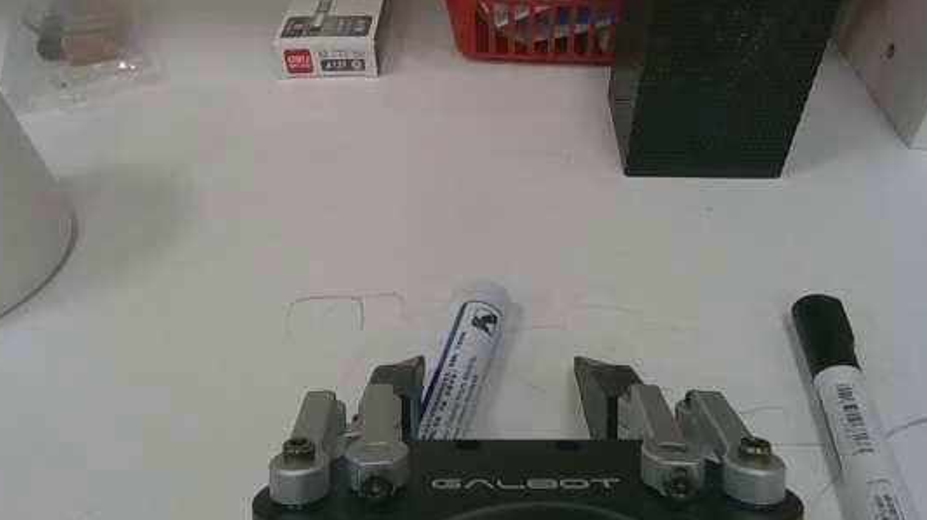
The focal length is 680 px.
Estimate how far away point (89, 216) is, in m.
0.30
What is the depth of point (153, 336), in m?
0.25
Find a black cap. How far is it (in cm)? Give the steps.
Pixel: (826, 336)
Opposite edges: (800, 342), (849, 325)
Size in pixels = √((849 - 800)² + (342 - 325)²) = 52 px
Real size ≈ 1.7 cm
Distance from the camera = focal length × real size / size in pixels = 680 × 1.7 / 52 = 22.2 cm
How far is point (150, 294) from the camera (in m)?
0.27
